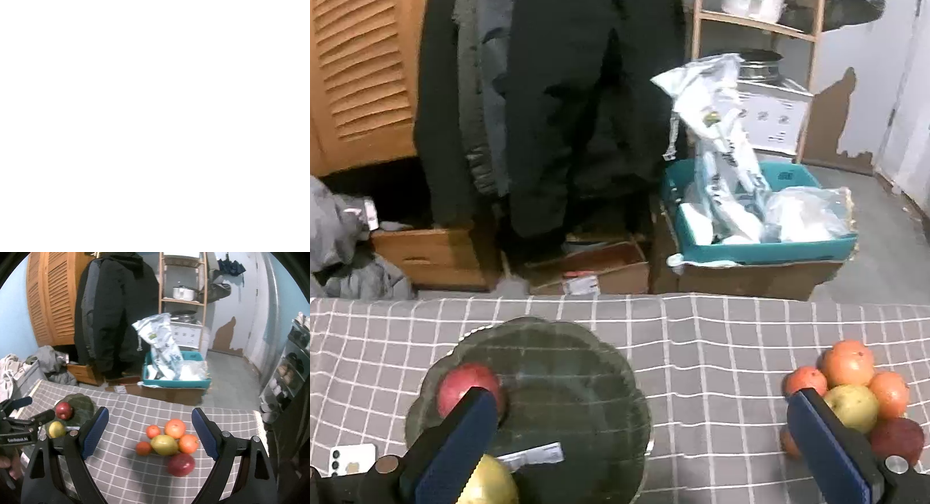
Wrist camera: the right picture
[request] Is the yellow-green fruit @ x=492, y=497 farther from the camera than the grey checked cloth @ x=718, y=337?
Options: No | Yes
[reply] No
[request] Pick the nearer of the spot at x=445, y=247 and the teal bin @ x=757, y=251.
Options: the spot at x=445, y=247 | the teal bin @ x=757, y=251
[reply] the teal bin @ x=757, y=251
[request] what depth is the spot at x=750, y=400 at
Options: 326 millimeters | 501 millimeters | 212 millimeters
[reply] 326 millimeters
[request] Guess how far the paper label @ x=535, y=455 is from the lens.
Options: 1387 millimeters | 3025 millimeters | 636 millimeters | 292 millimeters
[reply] 292 millimeters
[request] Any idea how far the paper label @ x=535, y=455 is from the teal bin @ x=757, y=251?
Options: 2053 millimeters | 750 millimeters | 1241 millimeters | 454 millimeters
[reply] 454 millimeters
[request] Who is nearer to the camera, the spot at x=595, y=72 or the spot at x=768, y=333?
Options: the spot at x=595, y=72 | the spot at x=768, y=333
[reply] the spot at x=768, y=333
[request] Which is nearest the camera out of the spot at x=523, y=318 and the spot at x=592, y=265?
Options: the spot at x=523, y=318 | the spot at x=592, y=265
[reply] the spot at x=523, y=318
